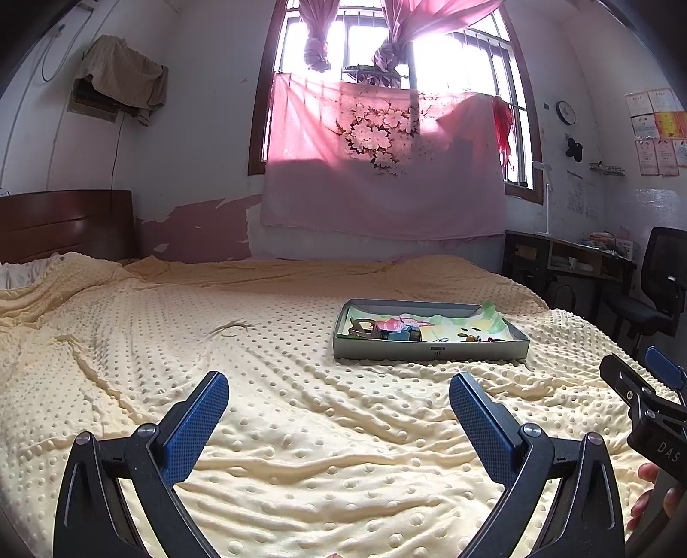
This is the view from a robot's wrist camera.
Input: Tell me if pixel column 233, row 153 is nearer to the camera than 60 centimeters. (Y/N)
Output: N.
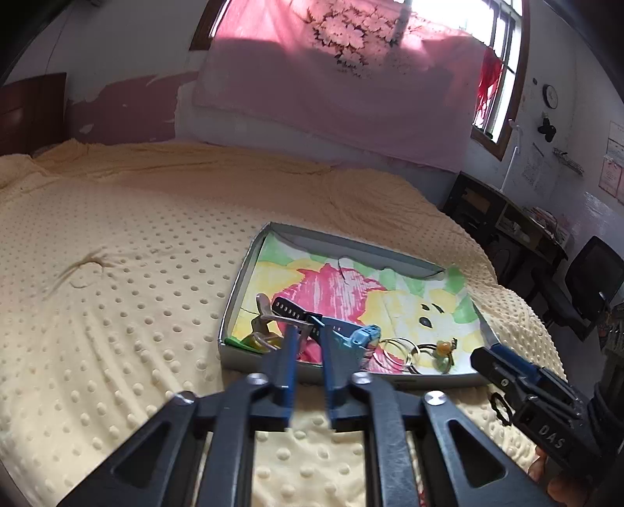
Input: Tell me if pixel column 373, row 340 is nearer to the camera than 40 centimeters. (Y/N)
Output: Y.
